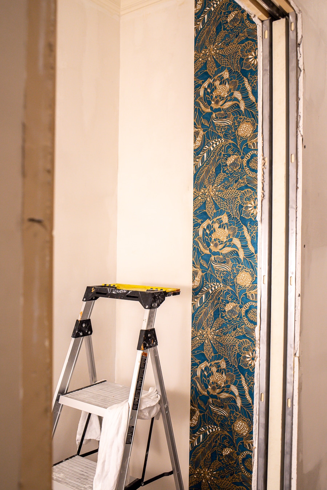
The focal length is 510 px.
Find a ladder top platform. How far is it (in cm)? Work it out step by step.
Position in the image: (130, 294)
Edges: (85, 292), (178, 294)
Size in pixels = √((178 - 85)² + (294 - 292)²) = 93 px
True size ≈ 43.3 cm
Depth = focal length · true size / size in pixels = 510 · 43.3 / 93 = 237.5 cm
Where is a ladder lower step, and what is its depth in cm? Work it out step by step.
Position in the image: (96, 397)
Edges: (59, 403), (129, 392)
Size in pixels = √((129 - 59)² + (403 - 392)²) = 71 px
True size ≈ 32.7 cm
Depth = focal length · true size / size in pixels = 510 · 32.7 / 71 = 234.9 cm
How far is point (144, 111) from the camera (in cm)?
284.2
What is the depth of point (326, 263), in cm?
191.3
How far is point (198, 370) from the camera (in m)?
2.60
